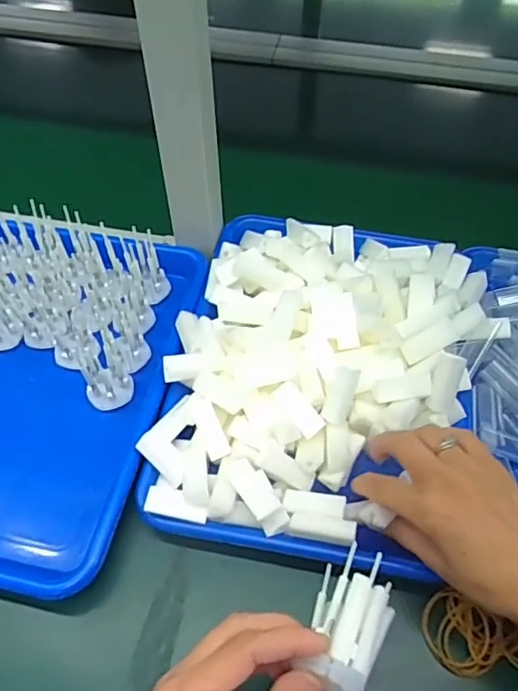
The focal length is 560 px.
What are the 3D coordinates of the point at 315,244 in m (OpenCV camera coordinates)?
(0.053, -0.094, 0.525)

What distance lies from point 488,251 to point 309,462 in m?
0.294

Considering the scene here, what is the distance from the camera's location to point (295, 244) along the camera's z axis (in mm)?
523

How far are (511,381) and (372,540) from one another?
0.590 ft

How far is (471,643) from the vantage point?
0.386 metres

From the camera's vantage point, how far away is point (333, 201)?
2032 millimetres

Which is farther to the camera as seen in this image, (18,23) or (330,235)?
(18,23)

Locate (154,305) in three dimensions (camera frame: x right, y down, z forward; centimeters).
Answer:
(-10.2, -3.9, 55.3)

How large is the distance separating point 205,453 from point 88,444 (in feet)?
0.358

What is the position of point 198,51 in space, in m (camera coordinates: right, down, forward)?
(-0.044, -0.215, 0.410)

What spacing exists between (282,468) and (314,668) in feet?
0.501

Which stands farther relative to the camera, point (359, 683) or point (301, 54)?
point (301, 54)

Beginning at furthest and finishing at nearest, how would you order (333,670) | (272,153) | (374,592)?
(272,153), (374,592), (333,670)

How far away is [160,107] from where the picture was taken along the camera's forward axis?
0.448 meters

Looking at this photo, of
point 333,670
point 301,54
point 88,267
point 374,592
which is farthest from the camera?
point 301,54

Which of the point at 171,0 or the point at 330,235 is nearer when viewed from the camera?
the point at 171,0

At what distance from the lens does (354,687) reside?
28.8 cm

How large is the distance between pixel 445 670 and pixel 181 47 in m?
0.471

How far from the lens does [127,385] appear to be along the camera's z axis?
486 mm

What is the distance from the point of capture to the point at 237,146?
2.092 meters

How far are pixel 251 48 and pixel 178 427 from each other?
0.717 m

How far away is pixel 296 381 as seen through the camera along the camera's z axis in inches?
17.49

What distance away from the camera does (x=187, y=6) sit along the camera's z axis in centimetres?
38.2
